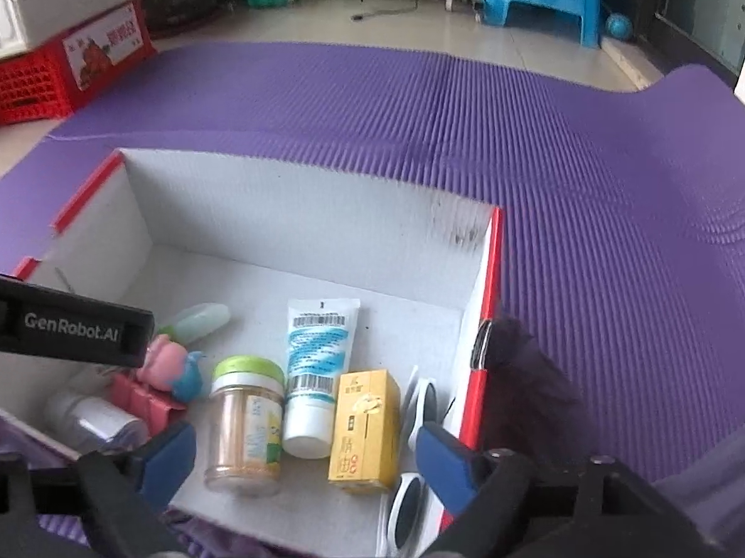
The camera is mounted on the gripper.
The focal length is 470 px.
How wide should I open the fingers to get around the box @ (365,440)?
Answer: approx. 3.7 centimeters
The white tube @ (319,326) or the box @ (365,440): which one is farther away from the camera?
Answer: the white tube
